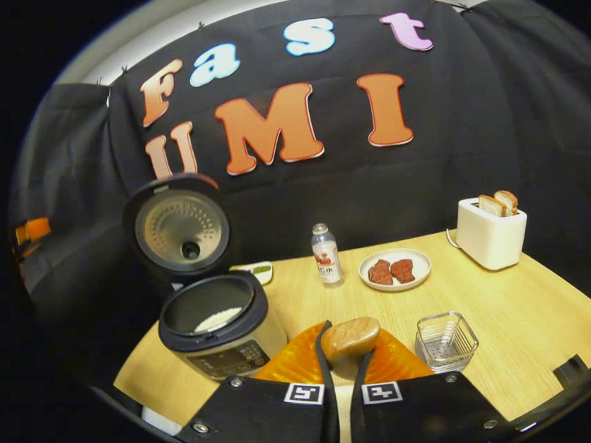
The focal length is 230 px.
**What is the depth value of the rice cooker located at (218, 344), in centimetres? Format: JSON**
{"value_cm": 26.4}

**which of the bottle located at (326, 254) and the wooden spoon located at (349, 338) does the camera see from farther away
Format: JSON**
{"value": "bottle"}

**Report the point-to-point distance between the wooden spoon located at (349, 338) and the surface at (450, 124). Give it in centimetres. Format: JSON**
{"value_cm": 86.6}

**Tell me if the surface at (450, 124) is nearer to the camera than 20 cm. Format: JSON**
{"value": false}

**What is the distance between the bottle located at (326, 254) and the surface at (391, 215), measured point to point, in centimetres? Format: JSON**
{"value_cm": 36.3}

